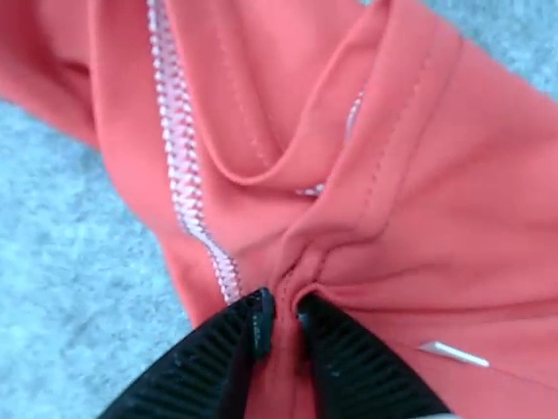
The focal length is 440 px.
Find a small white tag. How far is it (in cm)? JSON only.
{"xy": [439, 348], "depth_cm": 13.9}
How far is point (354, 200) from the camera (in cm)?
12.1
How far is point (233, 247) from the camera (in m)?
0.122
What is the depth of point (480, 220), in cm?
13.0
